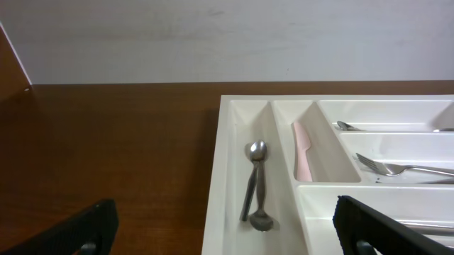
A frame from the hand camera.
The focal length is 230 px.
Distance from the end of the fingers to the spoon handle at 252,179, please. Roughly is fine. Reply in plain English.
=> The distance separating the spoon handle at 252,179 from the fingertips is 235 mm.
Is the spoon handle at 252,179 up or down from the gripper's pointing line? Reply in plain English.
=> For pointing at the spoon handle at 252,179, the required vertical shift in gripper coordinates is down.
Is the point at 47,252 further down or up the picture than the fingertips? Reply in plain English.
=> The point at 47,252 is further down in the picture.
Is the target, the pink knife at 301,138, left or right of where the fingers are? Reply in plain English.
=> The lateral correction needed for the pink knife at 301,138 is to the right.
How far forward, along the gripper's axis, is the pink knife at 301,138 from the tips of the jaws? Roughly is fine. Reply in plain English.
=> In the gripper's forward direction, the gap from the tips to the pink knife at 301,138 measures 272 mm.
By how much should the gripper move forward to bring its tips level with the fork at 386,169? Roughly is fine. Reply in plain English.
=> The axial distance from the jaws to the fork at 386,169 is 198 mm.
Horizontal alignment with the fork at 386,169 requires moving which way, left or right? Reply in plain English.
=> The lateral correction needed for the fork at 386,169 is to the right.
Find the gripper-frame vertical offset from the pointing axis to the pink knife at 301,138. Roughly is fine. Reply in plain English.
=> The up/down move of the end effector in its own frame that lines it up with the pink knife at 301,138 is 115 mm down.
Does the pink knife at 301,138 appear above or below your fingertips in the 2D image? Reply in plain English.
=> In the 2D image, the pink knife at 301,138 is above the fingertips.
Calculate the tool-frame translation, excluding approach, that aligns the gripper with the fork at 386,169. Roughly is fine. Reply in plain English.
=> The sideways and vertical offset from the gripper's axis to the fork at 386,169 is 229 mm right and 125 mm down.
